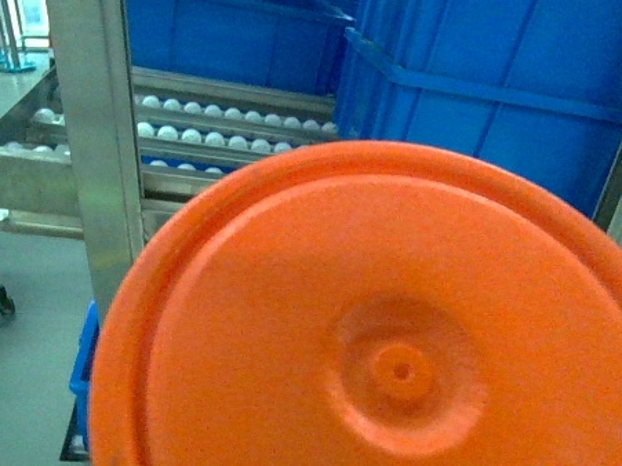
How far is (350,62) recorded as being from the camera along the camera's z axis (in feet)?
2.945

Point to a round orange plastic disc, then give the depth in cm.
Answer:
(403, 377), 6.8 cm

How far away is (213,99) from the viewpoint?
3.413ft

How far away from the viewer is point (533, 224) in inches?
2.85

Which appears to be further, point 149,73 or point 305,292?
point 149,73

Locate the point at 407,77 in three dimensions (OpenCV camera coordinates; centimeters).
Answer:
(11.2, -18.2, 67.4)

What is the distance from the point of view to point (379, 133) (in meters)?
0.728

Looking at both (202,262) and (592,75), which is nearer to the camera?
(202,262)

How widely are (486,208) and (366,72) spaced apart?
772 mm

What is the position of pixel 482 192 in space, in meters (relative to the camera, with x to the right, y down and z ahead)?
(0.022, -0.005, 0.073)

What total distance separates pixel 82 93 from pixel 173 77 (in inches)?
21.07

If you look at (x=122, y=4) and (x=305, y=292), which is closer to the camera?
(x=305, y=292)

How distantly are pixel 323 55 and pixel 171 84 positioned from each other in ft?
1.010

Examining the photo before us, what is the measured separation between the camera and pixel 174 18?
1.034 metres

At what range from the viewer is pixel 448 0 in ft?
2.145

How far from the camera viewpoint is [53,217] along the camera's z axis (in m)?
0.654

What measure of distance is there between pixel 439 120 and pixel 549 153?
157 millimetres

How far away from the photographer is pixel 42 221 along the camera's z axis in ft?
2.145
